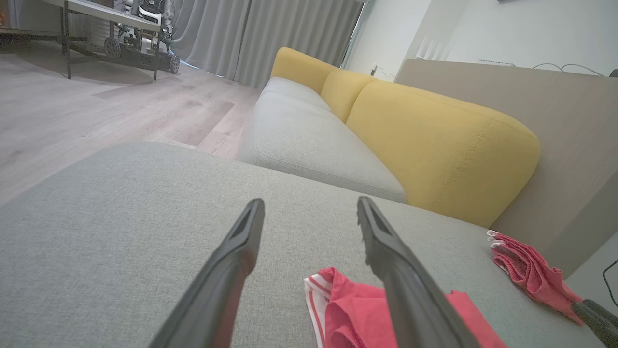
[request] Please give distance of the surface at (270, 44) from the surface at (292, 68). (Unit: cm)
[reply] 101.5 cm.
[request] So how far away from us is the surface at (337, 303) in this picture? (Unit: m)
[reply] 0.206 m.
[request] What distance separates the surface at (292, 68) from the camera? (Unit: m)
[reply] 2.619 m.
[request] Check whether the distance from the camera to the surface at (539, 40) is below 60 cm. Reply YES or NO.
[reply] NO.
